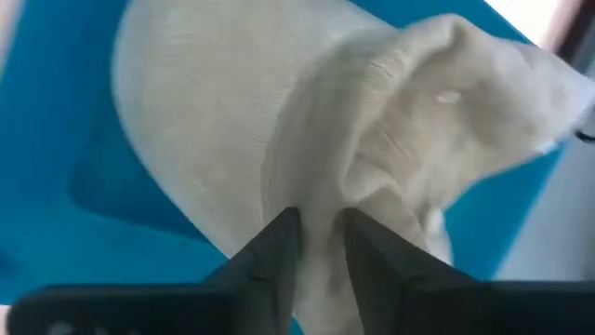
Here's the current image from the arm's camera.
From this vantage point, how far off is the beige hat near (321, 209) (inches)? 4.1
dist the beige hat near (321, 209) to point (132, 65) (inches)? 3.8
So which is further, point (231, 123) or point (390, 206)? point (231, 123)
For this image, determine the depth of point (288, 247). Measure in inches. 3.1
Report the depth value at point (70, 255). Measure in inches. 5.1
